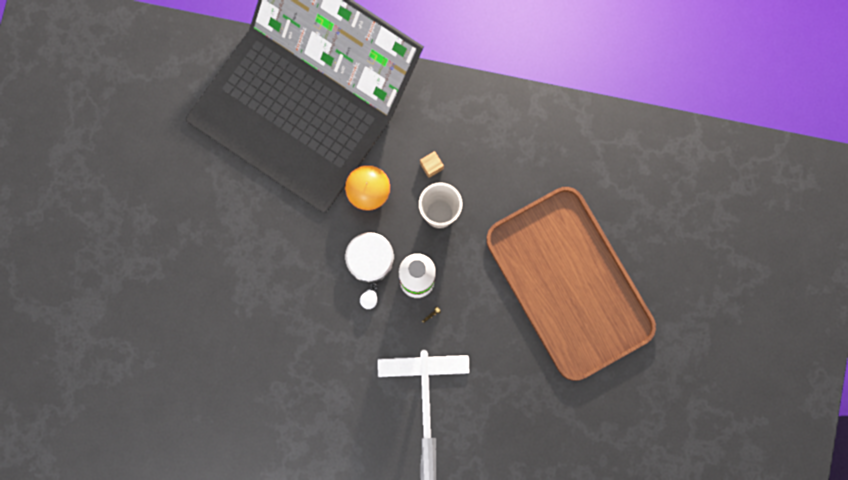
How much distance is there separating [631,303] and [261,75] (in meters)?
0.788

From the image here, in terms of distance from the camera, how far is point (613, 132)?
236.2cm

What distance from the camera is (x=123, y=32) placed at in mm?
2387

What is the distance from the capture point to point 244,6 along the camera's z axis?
3330mm

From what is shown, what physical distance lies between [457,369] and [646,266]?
0.388 meters

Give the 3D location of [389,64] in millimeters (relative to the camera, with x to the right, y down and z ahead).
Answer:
(-60, -308, 2266)

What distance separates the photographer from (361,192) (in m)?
2.273

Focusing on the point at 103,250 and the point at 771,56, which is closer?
the point at 103,250

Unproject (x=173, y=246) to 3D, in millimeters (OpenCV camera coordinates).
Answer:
(-451, 12, 2328)

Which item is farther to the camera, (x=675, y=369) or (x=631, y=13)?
(x=631, y=13)

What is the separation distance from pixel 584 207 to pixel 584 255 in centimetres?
8.6

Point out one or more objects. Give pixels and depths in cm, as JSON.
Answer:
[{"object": "tray", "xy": [570, 283], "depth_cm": 231.7}, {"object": "bulb", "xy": [369, 297], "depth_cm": 228.6}]

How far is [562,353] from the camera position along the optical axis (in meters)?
2.298

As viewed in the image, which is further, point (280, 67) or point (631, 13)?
point (631, 13)

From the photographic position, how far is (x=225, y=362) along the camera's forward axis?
229.7 cm

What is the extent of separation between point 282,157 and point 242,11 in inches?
43.35

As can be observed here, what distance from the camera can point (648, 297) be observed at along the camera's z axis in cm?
231.7

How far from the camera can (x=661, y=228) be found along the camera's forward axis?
7.664ft
